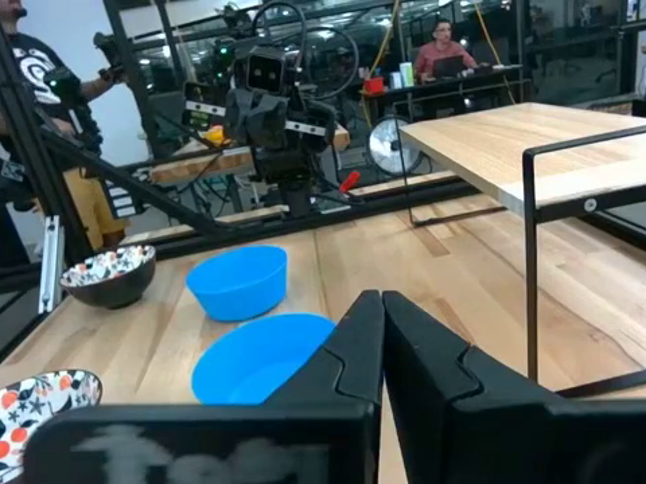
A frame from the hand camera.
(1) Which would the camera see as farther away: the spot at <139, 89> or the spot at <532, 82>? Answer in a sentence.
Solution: Of the pair the spot at <139, 89> and the spot at <532, 82>, the one farther out is the spot at <532, 82>.
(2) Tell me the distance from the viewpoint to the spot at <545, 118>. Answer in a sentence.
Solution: The spot at <545, 118> appears at a camera distance of 48.0 cm.
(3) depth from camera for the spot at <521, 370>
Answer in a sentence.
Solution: The distance between the lens and the spot at <521, 370> is 33.5 cm.
